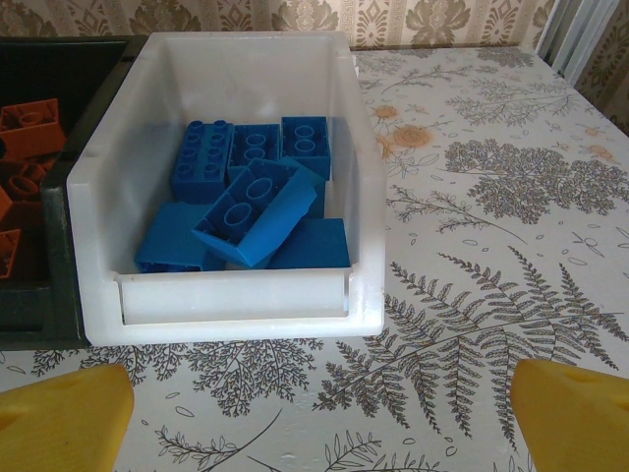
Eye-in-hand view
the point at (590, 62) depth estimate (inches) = 16.2
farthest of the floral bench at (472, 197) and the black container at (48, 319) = floral bench
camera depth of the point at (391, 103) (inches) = 13.1
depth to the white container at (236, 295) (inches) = 6.1
